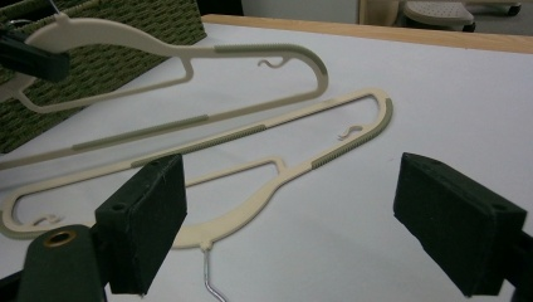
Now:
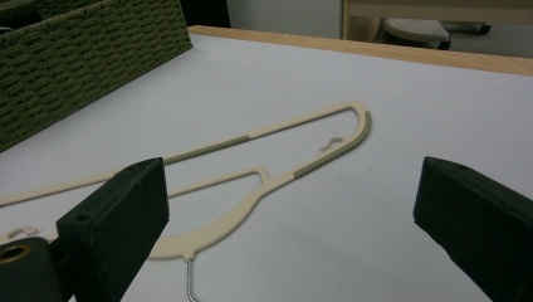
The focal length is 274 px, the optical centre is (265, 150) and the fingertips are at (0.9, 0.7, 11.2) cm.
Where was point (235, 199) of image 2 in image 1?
[252, 189]
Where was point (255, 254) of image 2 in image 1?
[272, 245]
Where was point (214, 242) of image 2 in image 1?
[231, 232]
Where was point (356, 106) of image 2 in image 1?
[376, 93]
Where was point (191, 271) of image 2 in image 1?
[208, 261]
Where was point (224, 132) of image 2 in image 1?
[240, 121]
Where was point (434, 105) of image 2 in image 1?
[460, 90]
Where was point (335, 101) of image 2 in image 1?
[354, 88]
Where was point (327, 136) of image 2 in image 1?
[346, 124]
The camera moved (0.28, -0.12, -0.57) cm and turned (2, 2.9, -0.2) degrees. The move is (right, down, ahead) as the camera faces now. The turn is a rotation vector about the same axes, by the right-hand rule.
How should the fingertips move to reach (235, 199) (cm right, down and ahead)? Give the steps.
In image 1: (252, 189)
Lens distortion: small
Without the rotation = (252, 189) rotated by (-2, -2.9, 0.2) degrees = (238, 199)
Parallax in x = 238 − 235 = 3 px, too small to triangulate
Estimated depth ≈ 24.1 cm
Right of the camera = (x − centre x) × depth / focal length = (235 − 265) × 24.1 / 274 = -2.6 cm
Down from the camera = (y − centre y) × depth / focal length = (199 − 150) × 24.1 / 274 = 4.3 cm
From the fingertips = (right, down, depth) − fingertips = (-2.6, 4.3, 24.1) − (0.9, 0.7, 11.2) = (-3.5, 3.6, 12.9) cm
Between the fingers? no
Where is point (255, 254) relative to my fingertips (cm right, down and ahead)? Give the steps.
In image 1: (272, 245)
Lens distortion: small
Without the rotation = (272, 245) rotated by (-2, -2.9, 0.2) degrees = (258, 256)
Parallax in x = 258 − 255 = 3 px, too small to triangulate
Estimated depth ≈ 19.9 cm
Right of the camera = (x − centre x) × depth / focal length = (255 − 265) × 19.9 / 274 = -0.7 cm
Down from the camera = (y − centre y) × depth / focal length = (254 − 150) × 19.9 / 274 = 7.6 cm
From the fingertips = (right, down, depth) − fingertips = (-0.7, 7.6, 19.9) − (0.9, 0.7, 11.2) = (-1.6, 6.9, 8.7) cm
Between the fingers? no
